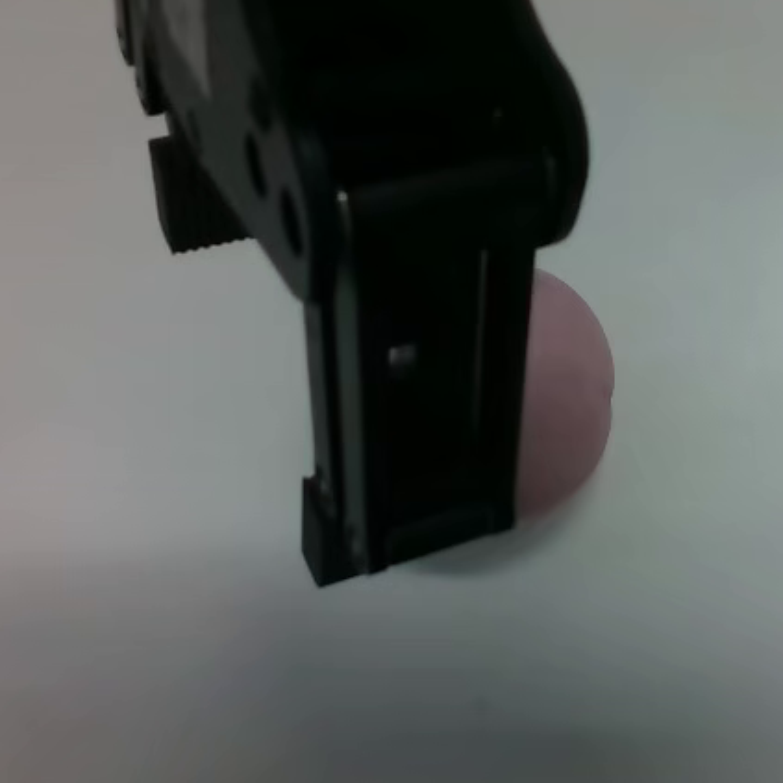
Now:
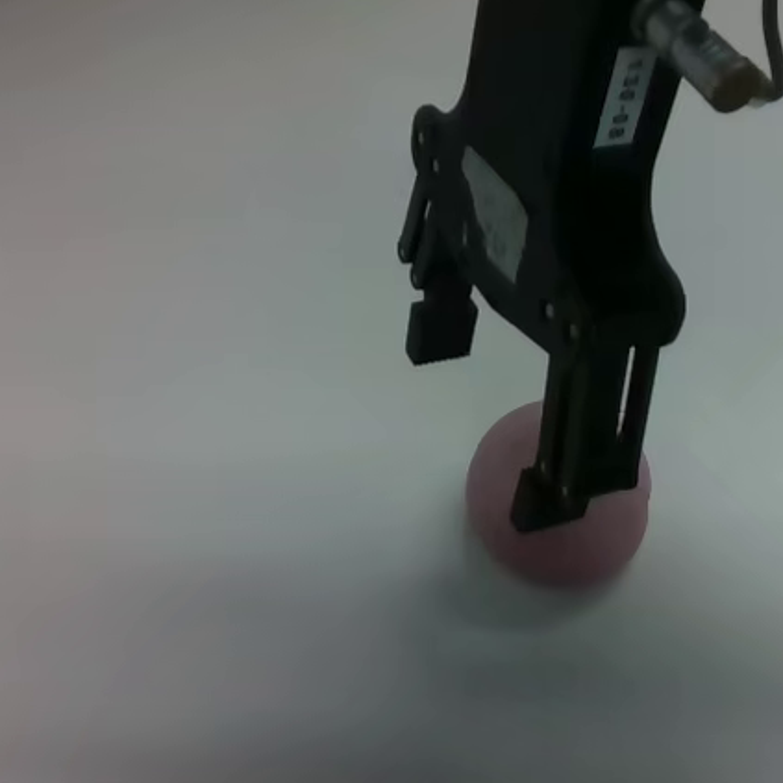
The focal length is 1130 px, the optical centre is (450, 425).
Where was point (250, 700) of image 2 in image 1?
[115, 691]
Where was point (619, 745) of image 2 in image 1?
[593, 720]
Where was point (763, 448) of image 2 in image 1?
[766, 323]
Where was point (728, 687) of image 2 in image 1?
[731, 638]
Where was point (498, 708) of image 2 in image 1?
[437, 681]
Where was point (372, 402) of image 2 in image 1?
[249, 290]
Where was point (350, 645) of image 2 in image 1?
[241, 612]
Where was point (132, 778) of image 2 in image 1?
out of view
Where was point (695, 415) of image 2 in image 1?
[675, 284]
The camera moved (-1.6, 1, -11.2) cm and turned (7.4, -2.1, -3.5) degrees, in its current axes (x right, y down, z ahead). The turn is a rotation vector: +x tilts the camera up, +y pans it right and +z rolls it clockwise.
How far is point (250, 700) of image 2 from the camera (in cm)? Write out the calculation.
Match in image 1: (115, 691)
Lens distortion: small
Corrected for the turn = (115, 691) rotated by (-7.4, 2.1, 3.5) degrees = (127, 826)
Shift in y = 826 - 700 = 126 px
Pixels from centre = 826 - 425 = 401 px
Depth = (focal length * move down - pixels from centre * move ahead) / shift = (1130 * 1 - 401 * (-11.2)) / 126 = (1130 - (-4491.2)) / 126 = 5621.2 / 126 = 44.6 cm
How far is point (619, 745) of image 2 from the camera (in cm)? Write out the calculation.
Match in image 1: (593, 720)
Lens distortion: small
Corrected for the turn = (593, 720) rotated by (-7.4, 2.1, 3.5) degrees = (619, 894)
Shift in y = 894 - 745 = 149 px
Pixels from centre = 894 - 425 = 469 px
Depth = (focal length * move down - pixels from centre * move ahead) / shift = (1130 * 1 - 469 * (-11.2)) / 149 = (1130 - (-5252.8)) / 149 = 6382.8 / 149 = 42.8 cm
